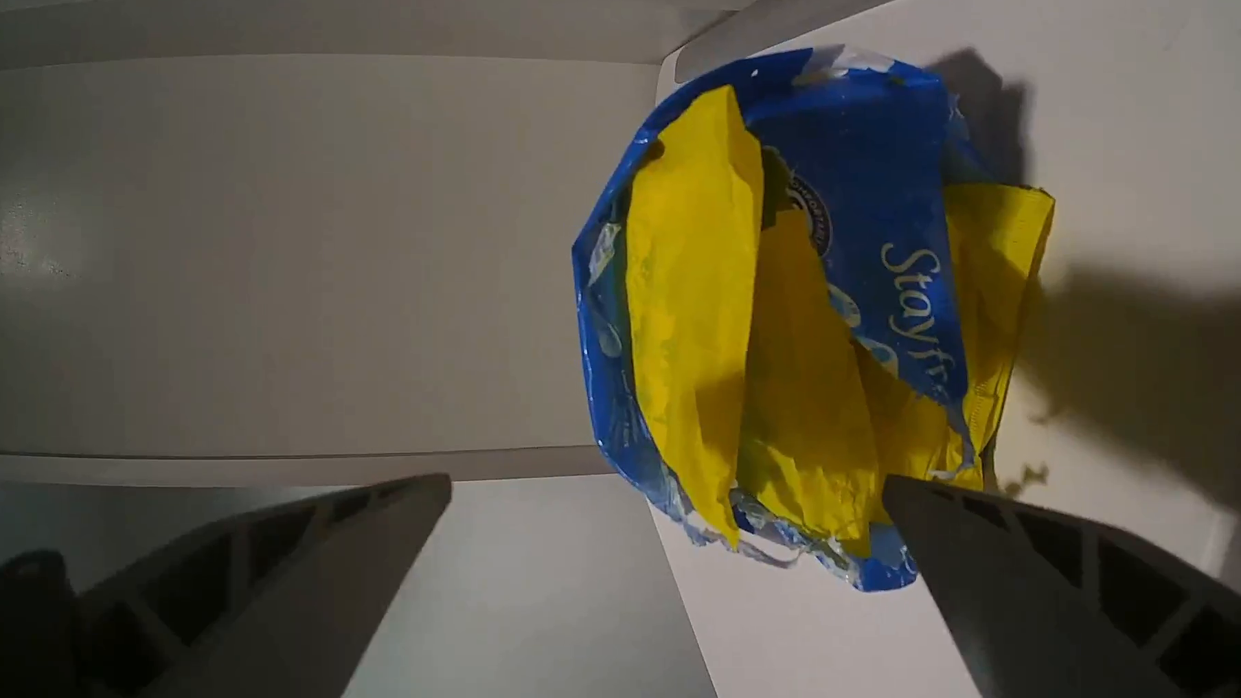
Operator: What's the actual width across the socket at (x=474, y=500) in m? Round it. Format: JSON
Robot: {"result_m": null}
